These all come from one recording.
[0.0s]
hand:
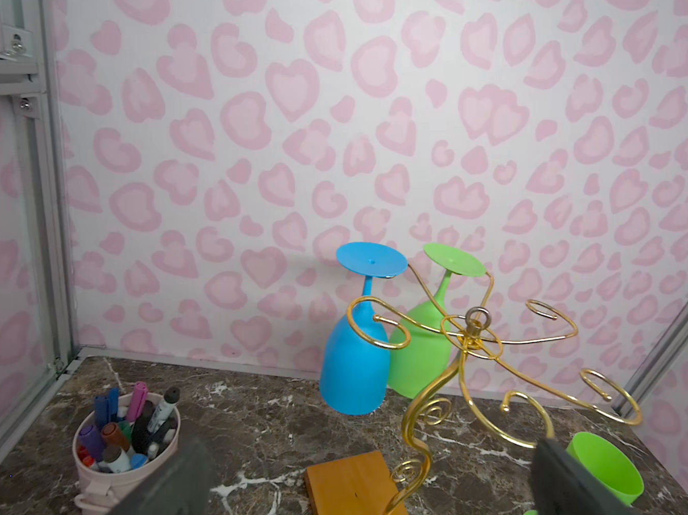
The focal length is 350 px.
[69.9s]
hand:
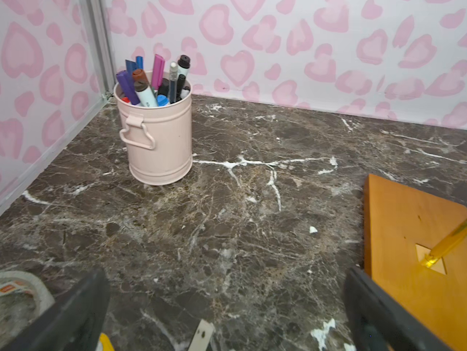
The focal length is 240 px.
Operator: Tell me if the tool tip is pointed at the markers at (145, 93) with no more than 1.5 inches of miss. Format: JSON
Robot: {"value": false}
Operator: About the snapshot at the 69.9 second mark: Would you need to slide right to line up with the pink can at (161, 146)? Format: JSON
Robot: {"value": false}
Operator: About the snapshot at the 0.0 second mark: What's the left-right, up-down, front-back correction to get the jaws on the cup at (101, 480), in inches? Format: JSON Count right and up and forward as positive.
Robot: {"right_in": -9.9, "up_in": -9.2, "forward_in": 5.5}
